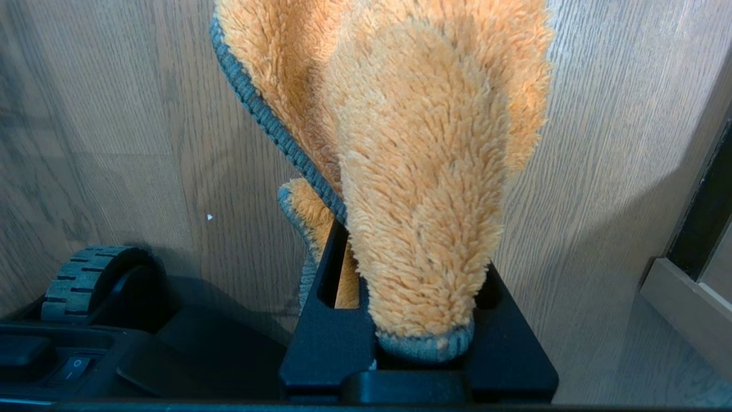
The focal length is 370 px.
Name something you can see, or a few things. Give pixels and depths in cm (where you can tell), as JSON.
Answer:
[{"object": "fluffy orange cloth", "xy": [422, 171]}, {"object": "floor", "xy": [115, 114], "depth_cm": 42.6}]

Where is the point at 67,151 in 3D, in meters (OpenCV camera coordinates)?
(-0.362, -0.068, 0.450)

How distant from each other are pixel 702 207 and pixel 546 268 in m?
0.189

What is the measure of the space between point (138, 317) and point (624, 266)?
0.636 m

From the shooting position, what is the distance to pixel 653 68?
371mm

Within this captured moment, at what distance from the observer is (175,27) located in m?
0.379

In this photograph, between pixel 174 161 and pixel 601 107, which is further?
pixel 174 161

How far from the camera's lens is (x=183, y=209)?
1.563 feet

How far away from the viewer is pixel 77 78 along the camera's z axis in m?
0.410

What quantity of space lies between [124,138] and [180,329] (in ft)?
0.808

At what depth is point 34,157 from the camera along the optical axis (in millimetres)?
455

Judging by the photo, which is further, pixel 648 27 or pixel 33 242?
pixel 33 242

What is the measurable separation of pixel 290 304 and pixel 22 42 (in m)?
0.429

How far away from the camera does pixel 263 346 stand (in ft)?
1.713

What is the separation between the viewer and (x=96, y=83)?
0.411 metres

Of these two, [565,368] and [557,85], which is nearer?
[557,85]

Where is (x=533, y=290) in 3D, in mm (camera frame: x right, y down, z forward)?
(230, 114, 503)

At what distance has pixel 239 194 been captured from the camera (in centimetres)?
46.1
